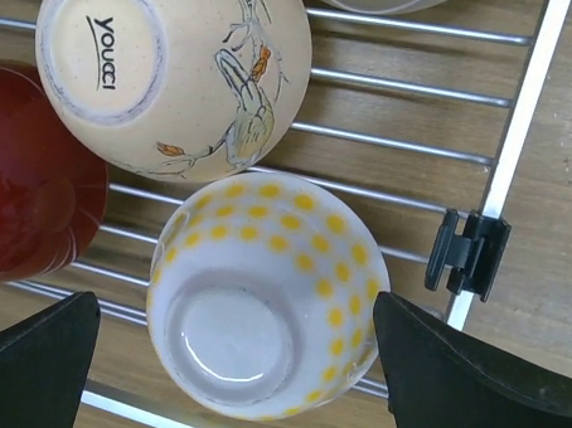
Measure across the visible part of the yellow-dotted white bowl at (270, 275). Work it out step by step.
Actual size ~ 10.7 cm
Edge pixels: (243, 418), (289, 176)
Size in pixels = sqrt((289 - 243)**2 + (418 - 176)**2) = 246 px
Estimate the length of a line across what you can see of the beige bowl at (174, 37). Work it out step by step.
Actual size ~ 10.5 cm
Edge pixels: (38, 59), (310, 59)
Size in pixels = 310 - 38 = 272 px
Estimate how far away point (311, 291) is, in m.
0.189
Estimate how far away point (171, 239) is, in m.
0.217
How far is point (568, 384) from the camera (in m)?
0.080
